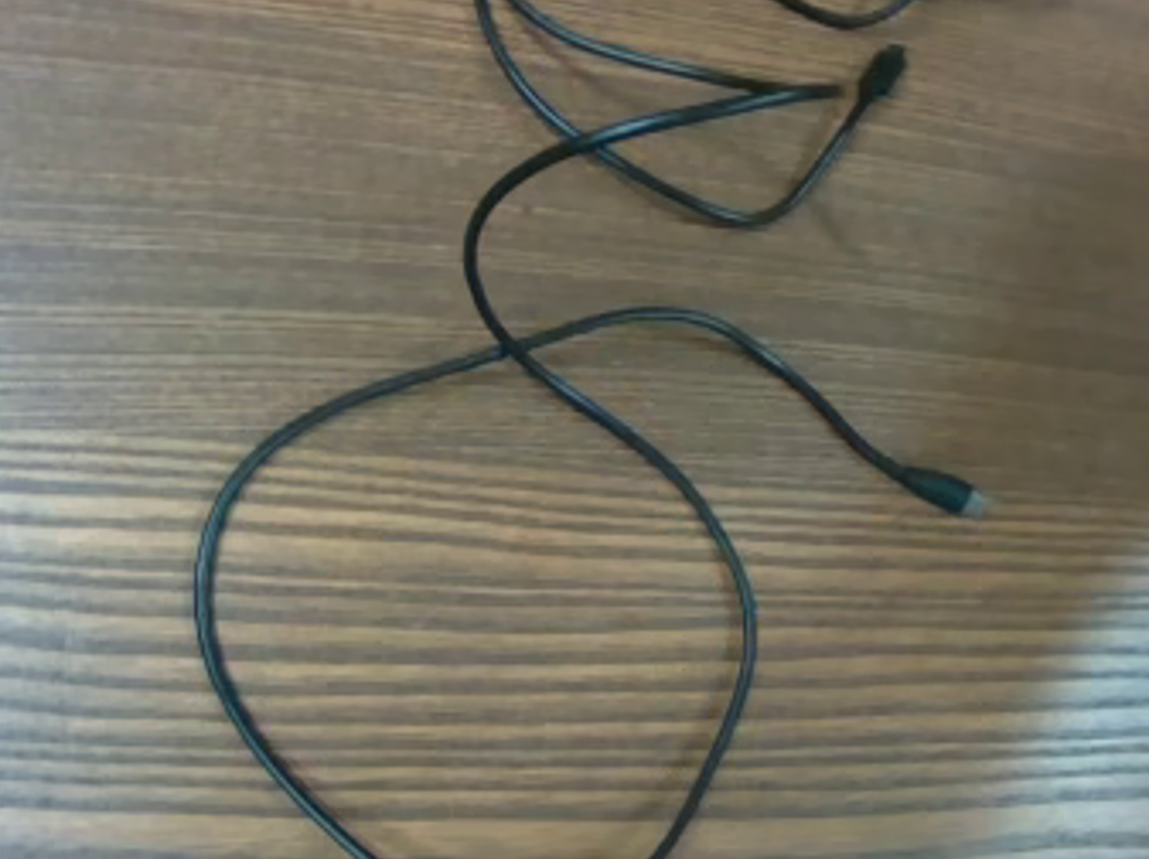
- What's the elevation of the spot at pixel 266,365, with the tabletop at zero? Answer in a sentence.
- It's 0 millimeters up.
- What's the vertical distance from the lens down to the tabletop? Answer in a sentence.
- It's 295 millimeters up.
